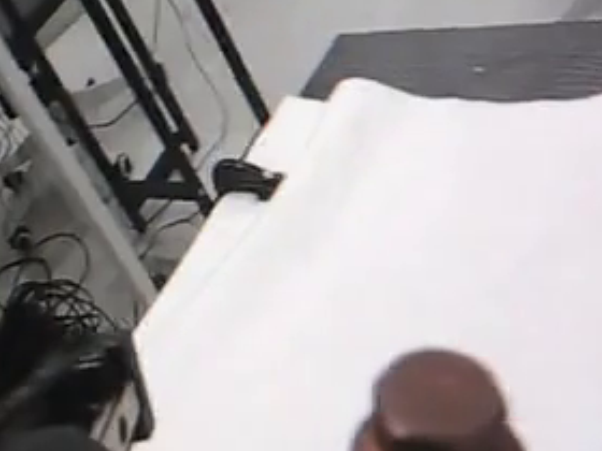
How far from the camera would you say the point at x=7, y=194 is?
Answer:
95.4 inches.
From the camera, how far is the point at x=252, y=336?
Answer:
24.8 inches.
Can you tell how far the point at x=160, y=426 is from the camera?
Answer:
24.2 inches.
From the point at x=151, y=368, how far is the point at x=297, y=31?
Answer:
79.6 inches.
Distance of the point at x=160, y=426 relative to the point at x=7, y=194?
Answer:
75.2 inches.
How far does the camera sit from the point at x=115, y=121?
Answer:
102.8 inches.
